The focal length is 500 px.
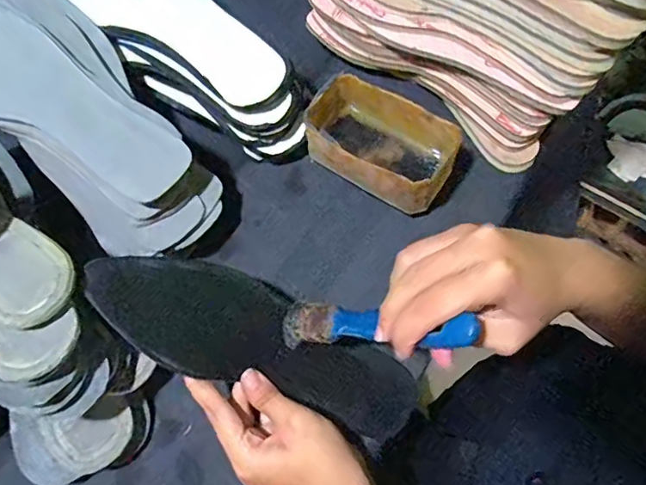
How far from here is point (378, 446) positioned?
37.6cm

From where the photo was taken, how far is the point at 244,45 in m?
0.430

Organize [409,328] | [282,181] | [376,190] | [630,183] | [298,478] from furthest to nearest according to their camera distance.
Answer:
[630,183] → [282,181] → [376,190] → [298,478] → [409,328]

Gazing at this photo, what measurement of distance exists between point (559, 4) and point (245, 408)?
362mm

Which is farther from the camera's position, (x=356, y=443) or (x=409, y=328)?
(x=356, y=443)

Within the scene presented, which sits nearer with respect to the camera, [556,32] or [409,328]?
[409,328]

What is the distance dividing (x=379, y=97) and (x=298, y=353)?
0.223 meters

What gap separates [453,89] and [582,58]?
0.113 m

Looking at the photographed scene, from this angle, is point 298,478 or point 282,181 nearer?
point 298,478

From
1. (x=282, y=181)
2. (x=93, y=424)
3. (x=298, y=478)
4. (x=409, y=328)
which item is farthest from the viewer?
(x=282, y=181)

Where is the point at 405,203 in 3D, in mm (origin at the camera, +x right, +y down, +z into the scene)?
(69, -33, 411)

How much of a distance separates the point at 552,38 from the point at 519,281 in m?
0.215

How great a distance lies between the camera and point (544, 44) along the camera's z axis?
364 mm

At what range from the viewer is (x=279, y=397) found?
35.2 centimetres

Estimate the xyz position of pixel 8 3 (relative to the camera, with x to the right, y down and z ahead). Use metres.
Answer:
(-0.253, -0.193, 0.403)

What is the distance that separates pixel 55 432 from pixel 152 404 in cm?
6.4

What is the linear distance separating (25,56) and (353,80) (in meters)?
0.258

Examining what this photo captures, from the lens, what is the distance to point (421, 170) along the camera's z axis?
0.441 m

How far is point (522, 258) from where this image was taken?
26.1 centimetres

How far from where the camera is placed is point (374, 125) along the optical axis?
46.4cm

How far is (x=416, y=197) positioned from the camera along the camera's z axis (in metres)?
0.393

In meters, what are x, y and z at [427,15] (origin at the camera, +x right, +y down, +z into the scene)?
(0.088, -0.190, 0.400)

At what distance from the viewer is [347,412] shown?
0.377 meters
